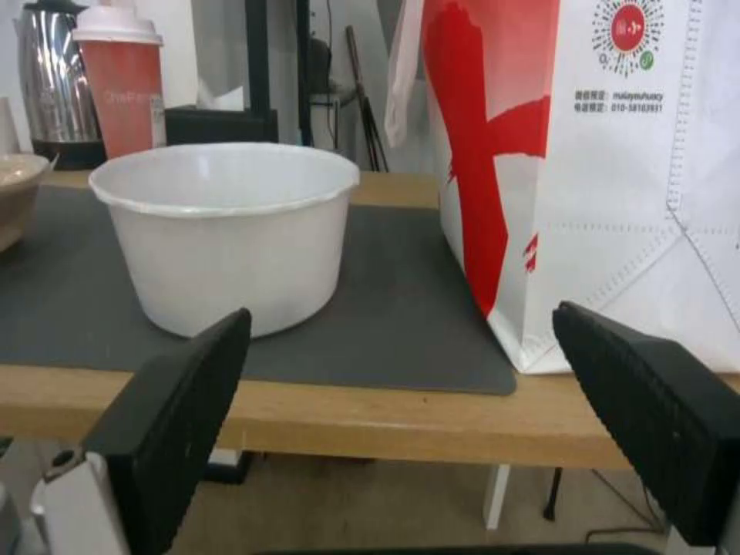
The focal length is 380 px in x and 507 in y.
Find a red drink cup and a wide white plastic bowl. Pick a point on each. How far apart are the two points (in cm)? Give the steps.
Red drink cup: pixel (119, 43), depth ≈ 40.7 cm
Wide white plastic bowl: pixel (230, 226), depth ≈ 26.2 cm
Difference in the image plane ≈ 24.6 cm
Depth difference = 40.7 − 26.2 = 14.5 cm
Total distance = √(difference in the image plane² + depth difference²) = √(24.6² + 14.5²) = 28.6 cm
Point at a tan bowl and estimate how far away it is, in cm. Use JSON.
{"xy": [14, 209], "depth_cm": 39.7}
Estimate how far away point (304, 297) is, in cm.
32.6
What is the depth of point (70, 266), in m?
0.402
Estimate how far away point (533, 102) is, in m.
0.262
